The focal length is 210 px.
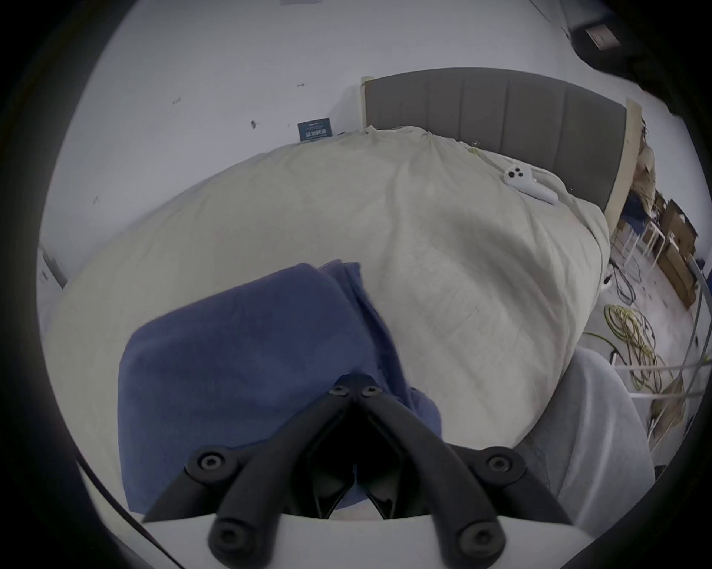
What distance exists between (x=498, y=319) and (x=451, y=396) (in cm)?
8.4

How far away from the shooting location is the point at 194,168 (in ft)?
2.372

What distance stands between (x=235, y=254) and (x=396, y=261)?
203 mm

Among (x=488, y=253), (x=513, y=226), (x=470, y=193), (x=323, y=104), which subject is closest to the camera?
(x=488, y=253)

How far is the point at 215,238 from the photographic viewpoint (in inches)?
10.98

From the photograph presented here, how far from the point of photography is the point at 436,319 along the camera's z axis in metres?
0.165

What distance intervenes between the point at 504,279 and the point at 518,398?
121 millimetres

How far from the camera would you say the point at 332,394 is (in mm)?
87

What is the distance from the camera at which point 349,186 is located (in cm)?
34.4

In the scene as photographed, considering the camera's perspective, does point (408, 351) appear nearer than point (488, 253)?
Yes

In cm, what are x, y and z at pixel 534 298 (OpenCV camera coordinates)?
(17.9, 1.3, 16.3)

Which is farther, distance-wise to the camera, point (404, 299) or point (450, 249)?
point (450, 249)

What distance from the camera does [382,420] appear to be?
0.068m

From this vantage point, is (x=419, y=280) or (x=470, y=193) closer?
(x=419, y=280)

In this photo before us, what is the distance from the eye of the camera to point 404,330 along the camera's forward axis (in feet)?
0.530

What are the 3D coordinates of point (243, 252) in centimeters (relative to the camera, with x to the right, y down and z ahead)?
(-14.7, -4.3, 24.6)

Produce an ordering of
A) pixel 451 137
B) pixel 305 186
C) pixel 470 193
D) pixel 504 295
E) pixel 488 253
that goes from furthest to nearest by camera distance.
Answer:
pixel 451 137
pixel 305 186
pixel 470 193
pixel 488 253
pixel 504 295

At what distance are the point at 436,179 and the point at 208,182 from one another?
783 millimetres

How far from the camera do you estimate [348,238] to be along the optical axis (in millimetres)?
245

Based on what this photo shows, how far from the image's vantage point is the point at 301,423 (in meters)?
0.065

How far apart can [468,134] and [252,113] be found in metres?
0.948

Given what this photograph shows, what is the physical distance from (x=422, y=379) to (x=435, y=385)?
1.0 centimetres

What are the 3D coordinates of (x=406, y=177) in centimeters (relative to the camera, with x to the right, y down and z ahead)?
(9.3, -19.9, 34.9)
